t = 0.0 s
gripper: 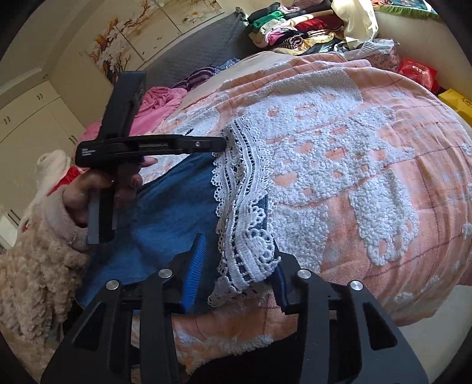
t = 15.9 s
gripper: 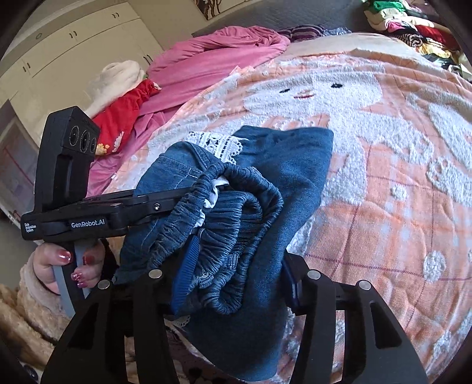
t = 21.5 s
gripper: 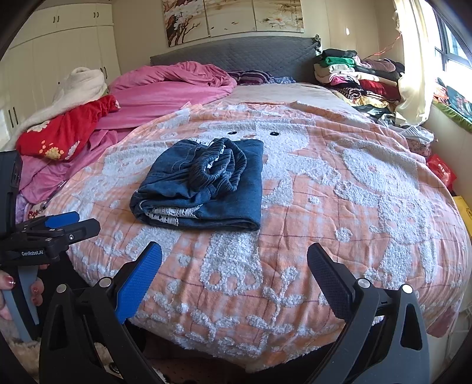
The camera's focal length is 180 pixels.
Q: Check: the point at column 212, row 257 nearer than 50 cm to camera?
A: yes
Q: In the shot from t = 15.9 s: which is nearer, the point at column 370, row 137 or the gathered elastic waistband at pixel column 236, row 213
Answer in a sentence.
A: Between the point at column 370, row 137 and the gathered elastic waistband at pixel column 236, row 213, the one closer to the camera is the gathered elastic waistband at pixel column 236, row 213.
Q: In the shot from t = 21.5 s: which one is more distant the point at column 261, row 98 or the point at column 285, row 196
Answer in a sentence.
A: Given the point at column 261, row 98 and the point at column 285, row 196, the farther one from the lens is the point at column 261, row 98.
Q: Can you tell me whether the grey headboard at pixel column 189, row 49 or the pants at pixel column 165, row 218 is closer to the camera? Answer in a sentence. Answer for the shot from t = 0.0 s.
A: Between the pants at pixel column 165, row 218 and the grey headboard at pixel column 189, row 49, the nearer to the camera turns out to be the pants.
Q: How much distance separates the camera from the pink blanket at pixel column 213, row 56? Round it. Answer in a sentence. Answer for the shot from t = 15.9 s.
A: The pink blanket at pixel column 213, row 56 is at a depth of 65 cm.
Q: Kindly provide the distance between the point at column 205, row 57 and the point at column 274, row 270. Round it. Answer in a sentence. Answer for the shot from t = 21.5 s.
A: The real-world distance between the point at column 205, row 57 and the point at column 274, row 270 is approximately 237 cm.
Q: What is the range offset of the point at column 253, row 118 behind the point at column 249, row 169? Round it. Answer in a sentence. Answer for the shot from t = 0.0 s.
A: From the camera, the point at column 253, row 118 is more distant than the point at column 249, row 169 by 10 cm.
